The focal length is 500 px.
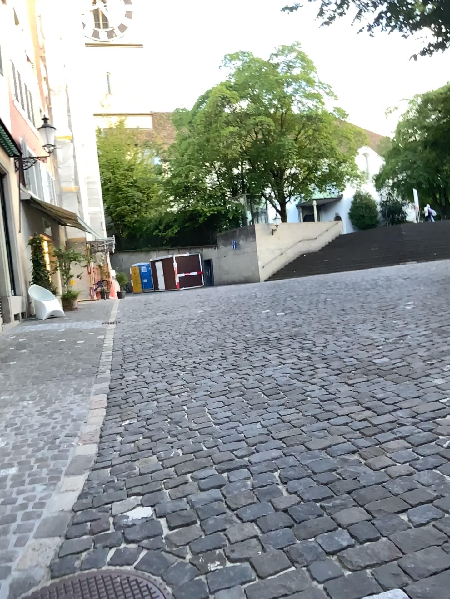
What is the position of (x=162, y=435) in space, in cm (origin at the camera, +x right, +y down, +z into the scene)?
(-44, 101, 354)

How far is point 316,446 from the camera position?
296 centimetres

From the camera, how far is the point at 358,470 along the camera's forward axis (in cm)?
261

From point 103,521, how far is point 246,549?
800mm

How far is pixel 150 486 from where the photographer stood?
2770 mm

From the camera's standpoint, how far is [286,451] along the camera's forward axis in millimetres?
2953

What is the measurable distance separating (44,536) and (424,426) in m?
2.20

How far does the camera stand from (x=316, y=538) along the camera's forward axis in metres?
2.08

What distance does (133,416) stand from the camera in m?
4.05

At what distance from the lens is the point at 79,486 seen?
289 cm

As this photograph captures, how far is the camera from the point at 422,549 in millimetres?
1940

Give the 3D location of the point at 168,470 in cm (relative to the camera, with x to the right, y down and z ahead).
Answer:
(-32, 104, 294)

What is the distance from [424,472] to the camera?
2.51 metres

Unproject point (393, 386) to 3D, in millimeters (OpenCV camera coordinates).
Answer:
(1306, 717, 3857)

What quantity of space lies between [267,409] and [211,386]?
979mm
